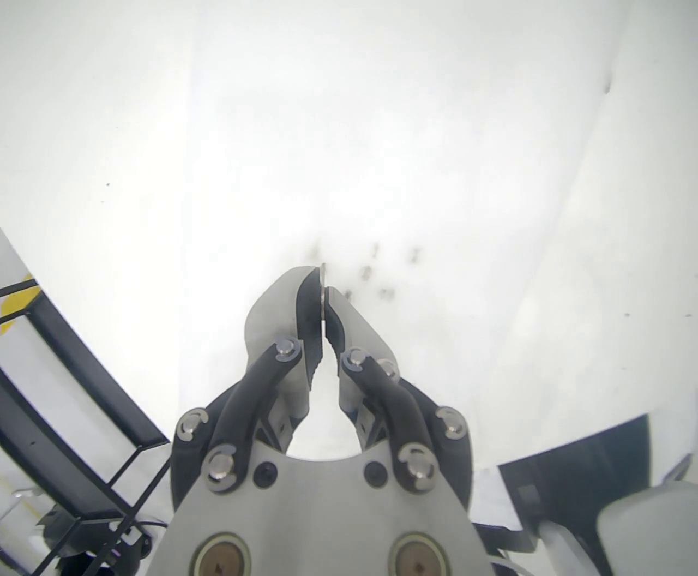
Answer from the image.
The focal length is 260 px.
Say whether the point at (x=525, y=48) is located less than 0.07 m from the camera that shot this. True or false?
False.
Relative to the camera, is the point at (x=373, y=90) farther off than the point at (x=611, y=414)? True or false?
False.
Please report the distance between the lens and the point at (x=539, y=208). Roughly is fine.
It's 0.15 m away.
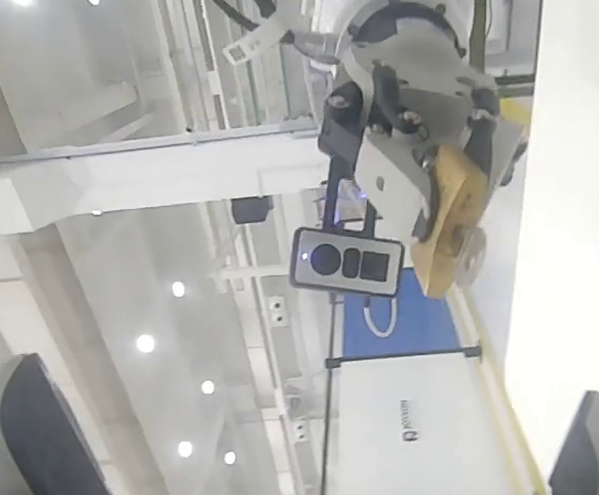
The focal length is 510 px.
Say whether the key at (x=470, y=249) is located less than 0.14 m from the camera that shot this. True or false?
False.
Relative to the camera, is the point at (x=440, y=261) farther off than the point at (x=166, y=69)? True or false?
False.
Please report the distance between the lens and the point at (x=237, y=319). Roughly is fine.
It's 5.47 m away.
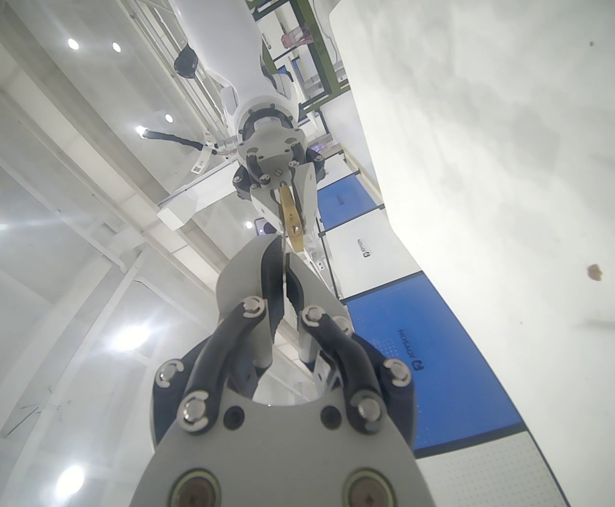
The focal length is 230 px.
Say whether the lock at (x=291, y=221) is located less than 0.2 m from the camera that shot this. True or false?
True.
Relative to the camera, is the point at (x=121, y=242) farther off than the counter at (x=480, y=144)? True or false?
True.
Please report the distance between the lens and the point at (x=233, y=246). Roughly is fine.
It's 5.23 m away.
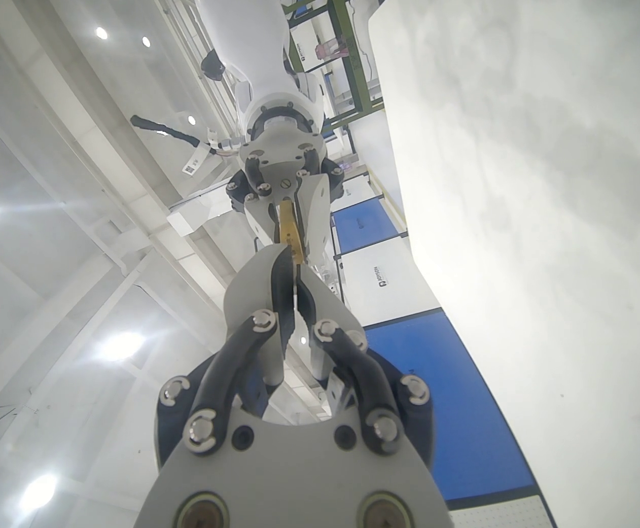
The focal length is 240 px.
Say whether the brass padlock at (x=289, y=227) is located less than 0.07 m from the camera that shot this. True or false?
False.
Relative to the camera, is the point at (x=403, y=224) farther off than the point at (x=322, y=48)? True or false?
True.
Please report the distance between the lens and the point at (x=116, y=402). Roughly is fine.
It's 2.55 m away.
